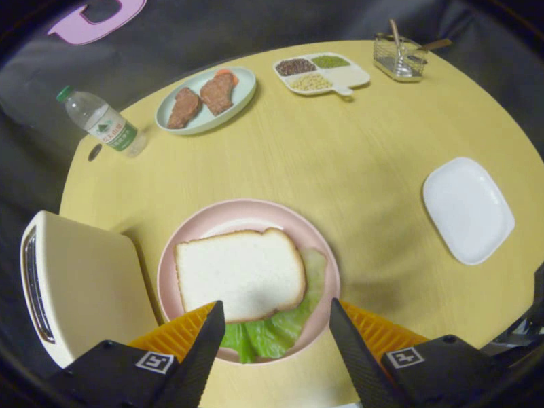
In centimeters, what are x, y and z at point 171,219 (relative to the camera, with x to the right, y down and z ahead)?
(-14.6, 2.4, 30.0)

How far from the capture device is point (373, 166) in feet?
0.878

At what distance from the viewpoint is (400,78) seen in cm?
31.4

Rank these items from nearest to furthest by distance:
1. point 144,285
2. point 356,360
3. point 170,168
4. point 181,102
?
point 356,360
point 144,285
point 170,168
point 181,102

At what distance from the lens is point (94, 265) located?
0.590 feet

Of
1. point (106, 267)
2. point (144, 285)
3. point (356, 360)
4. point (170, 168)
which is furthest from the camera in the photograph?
point (170, 168)

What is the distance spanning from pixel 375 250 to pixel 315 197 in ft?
0.331

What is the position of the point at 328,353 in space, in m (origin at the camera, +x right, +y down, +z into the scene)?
(0.060, 0.185, 0.184)

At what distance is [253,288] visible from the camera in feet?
0.687

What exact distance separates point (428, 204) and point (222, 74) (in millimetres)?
471

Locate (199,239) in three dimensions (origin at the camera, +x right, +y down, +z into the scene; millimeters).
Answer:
(-86, 47, 248)

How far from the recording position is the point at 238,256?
0.748ft

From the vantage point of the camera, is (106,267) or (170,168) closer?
(106,267)

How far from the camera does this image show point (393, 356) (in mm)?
57

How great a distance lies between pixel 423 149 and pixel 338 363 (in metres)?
0.342

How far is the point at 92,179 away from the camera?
404 millimetres

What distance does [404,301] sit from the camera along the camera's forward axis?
0.628 feet

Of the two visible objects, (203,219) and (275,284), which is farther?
(203,219)

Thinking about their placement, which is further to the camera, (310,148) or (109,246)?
(310,148)

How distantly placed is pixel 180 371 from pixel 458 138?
444mm

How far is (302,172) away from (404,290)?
20.8 centimetres

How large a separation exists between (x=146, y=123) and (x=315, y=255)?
0.494m

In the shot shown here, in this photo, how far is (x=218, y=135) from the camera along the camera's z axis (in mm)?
349
